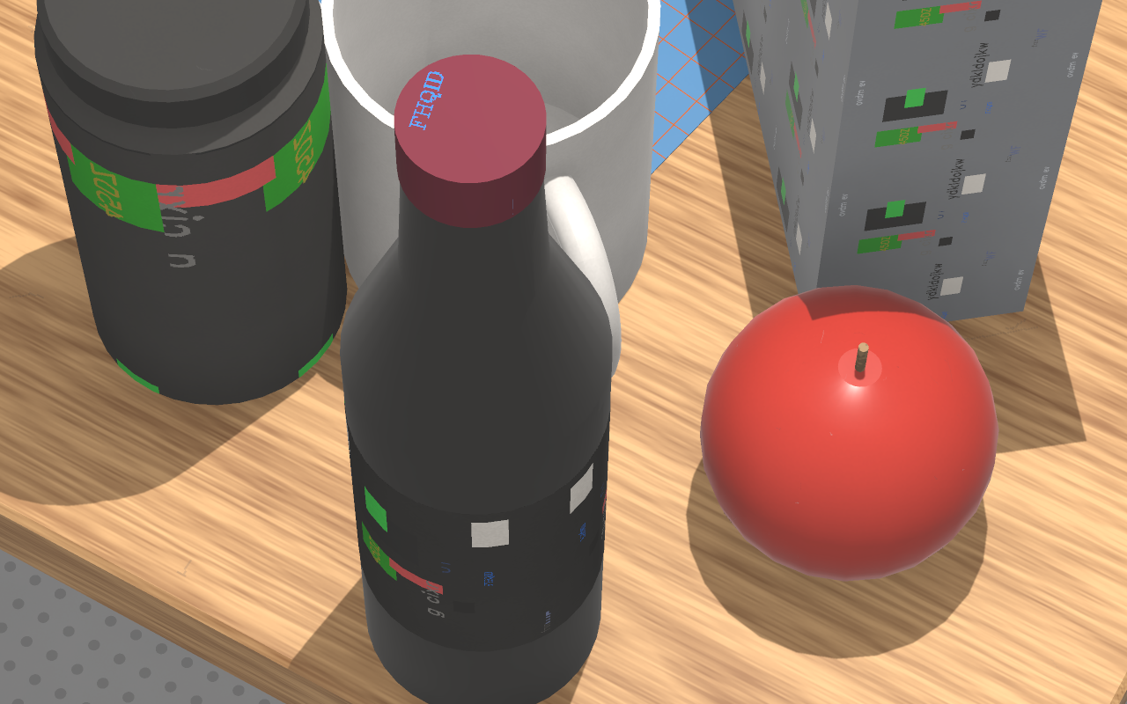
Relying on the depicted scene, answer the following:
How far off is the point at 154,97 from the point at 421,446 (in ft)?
0.344

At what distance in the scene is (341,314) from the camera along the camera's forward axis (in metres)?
0.916

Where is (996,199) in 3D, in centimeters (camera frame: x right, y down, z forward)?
(10.8, -3.8, 87.3)

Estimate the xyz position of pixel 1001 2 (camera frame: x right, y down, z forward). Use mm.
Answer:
(100, -80, 794)

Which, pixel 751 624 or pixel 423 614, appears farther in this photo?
pixel 751 624

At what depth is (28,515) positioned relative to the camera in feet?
2.945

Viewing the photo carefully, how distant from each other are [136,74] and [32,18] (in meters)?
0.195

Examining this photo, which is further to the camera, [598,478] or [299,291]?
[299,291]

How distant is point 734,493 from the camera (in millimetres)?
856

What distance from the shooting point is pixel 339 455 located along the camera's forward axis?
907mm

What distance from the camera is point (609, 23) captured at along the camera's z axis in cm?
89.9

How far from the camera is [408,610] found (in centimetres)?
82.8

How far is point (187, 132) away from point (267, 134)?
1.9cm

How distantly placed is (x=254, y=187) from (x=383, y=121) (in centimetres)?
3.7

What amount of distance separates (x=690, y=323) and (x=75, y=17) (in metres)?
0.209

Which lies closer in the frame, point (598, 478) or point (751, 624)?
point (598, 478)

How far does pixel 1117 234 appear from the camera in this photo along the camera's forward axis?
941mm

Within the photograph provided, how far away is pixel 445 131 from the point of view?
2.238 feet

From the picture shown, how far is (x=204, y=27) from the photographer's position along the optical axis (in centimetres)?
79.1

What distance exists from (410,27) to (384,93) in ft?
0.078

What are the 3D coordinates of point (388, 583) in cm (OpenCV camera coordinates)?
(-4.1, 5.5, 82.4)
